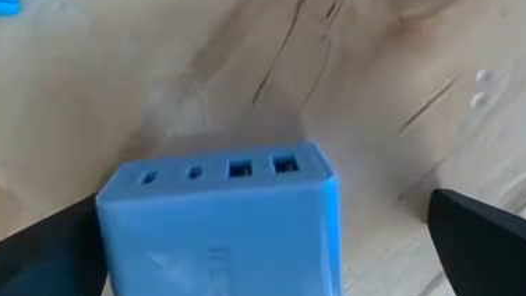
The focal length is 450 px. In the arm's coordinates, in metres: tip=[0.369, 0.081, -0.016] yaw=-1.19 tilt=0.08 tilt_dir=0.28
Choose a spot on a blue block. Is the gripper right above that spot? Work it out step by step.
Blue block: at (219, 221)
Where the gripper would land: (283, 208)
Error right in the image ≈ -0.014 m
Error up in the image ≈ 0.012 m (measured in the arm's xy plane; from this camera angle, the point appears below the landing spot)
Image right, in the arm's axes = (cos(yaw), sin(yaw)) = (cos(-1.19), sin(-1.19)) = (0.372, -0.928)
Image up, in the arm's axes = (-sin(yaw), cos(yaw)) = (0.928, 0.372)
Move = error right · image right + error up · image up = -0.014 · (0.372, -0.928) + 0.012 · (0.928, 0.372) = (0.006, 0.017) m
New position = tip + move = (0.369, 0.081) + (0.006, 0.017) = (0.375, 0.098) m
Length of the move = √(0.006² + 0.017²) = 0.018 m
Lined up (within 0.02 m)? 0.018 < 0.02, so yes
